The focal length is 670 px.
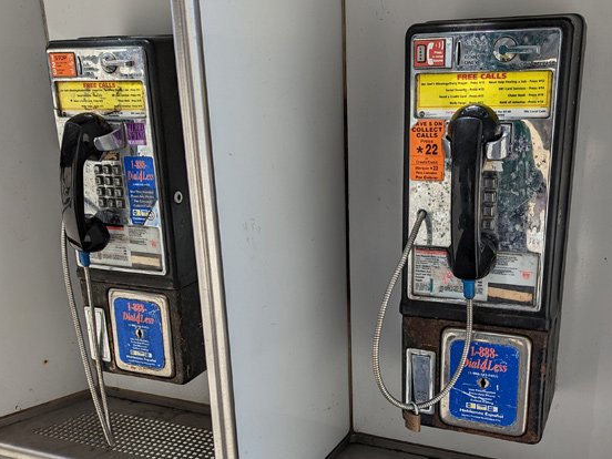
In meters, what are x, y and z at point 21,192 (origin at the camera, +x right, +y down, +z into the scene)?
(-0.64, -0.08, 1.47)

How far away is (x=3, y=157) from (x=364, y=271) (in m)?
0.81

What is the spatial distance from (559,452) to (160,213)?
0.86 meters

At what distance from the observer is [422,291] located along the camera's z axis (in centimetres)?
107

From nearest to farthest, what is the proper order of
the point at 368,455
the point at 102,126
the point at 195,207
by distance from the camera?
the point at 195,207 → the point at 102,126 → the point at 368,455

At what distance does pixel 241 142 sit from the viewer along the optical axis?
943 mm

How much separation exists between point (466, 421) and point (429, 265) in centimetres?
28

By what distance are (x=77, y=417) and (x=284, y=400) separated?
2.19ft

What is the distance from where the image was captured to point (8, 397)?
1480 millimetres

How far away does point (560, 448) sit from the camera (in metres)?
1.26

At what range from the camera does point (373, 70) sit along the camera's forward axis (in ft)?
4.07

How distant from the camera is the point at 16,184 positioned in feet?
4.79

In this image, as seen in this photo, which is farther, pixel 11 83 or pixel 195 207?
pixel 11 83

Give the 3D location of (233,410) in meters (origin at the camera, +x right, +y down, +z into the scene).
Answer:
(-0.11, 0.27, 0.98)

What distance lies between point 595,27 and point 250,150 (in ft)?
1.93

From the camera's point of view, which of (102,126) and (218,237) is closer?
(218,237)

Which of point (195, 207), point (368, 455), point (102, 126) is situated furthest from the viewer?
point (368, 455)

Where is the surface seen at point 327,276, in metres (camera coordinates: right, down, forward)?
(0.04, 0.09, 1.27)

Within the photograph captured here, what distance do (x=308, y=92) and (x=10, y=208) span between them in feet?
2.48

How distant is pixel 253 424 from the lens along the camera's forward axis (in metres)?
1.03

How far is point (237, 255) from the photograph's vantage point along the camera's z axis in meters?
0.96

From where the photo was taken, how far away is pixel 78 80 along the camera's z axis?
1.17m

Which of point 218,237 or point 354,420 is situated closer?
point 218,237
